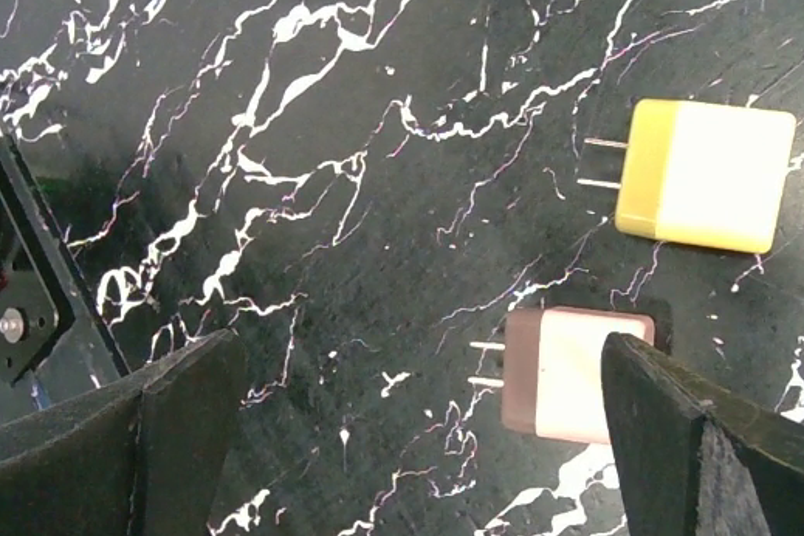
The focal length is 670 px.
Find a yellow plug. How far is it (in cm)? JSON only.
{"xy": [705, 168], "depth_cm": 19.1}
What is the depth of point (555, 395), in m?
0.213
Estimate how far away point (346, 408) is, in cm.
28.3
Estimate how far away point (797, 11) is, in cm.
20.3
